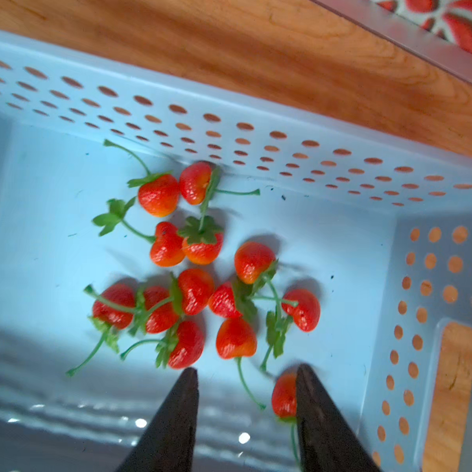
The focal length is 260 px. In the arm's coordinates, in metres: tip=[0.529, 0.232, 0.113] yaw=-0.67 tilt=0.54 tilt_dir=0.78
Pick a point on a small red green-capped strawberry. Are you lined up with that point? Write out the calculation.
Small red green-capped strawberry: at (236, 336)
Where the gripper would land: (243, 331)
Gap right in the picture: about -0.004 m
Gap up in the picture: about -0.003 m
Picture right, in the arm's axes = (cos(yaw), sin(yaw)) = (cos(-0.67), sin(-0.67)) = (0.784, -0.621)
Picture up, in the arm's axes = (-sin(yaw), cos(yaw)) = (0.621, 0.784)
Move = gap right * picture right + gap up * picture up = -0.004 * (0.784, -0.621) + (-0.003) * (0.621, 0.784) = (-0.005, 0.000) m
Target = tip + move = (0.529, 0.232) + (-0.005, 0.000) = (0.524, 0.232) m
Length of the move = sqrt((-0.005)^2 + 0.000^2) = 0.005 m
Lined up (within 0.02 m)? 0.005 < 0.02, so yes
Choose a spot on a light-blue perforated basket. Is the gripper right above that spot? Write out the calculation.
Light-blue perforated basket: at (410, 230)
Where the gripper would land: (243, 331)
Gap right in the picture: about 0.110 m
Gap up in the picture: about 0.058 m
Picture right, in the arm's axes = (cos(yaw), sin(yaw)) = (cos(-0.67), sin(-0.67)) = (0.784, -0.621)
Picture up, in the arm's axes = (-sin(yaw), cos(yaw)) = (0.621, 0.784)
Move = gap right * picture right + gap up * picture up = 0.110 * (0.784, -0.621) + 0.058 * (0.621, 0.784) = (0.122, -0.023) m
Target = tip + move = (0.529, 0.232) + (0.122, -0.023) = (0.651, 0.209) m
Length of the move = sqrt(0.122^2 + (-0.023)^2) = 0.124 m
Lined up (within 0.02 m)? 0.124 >= 0.02, so no
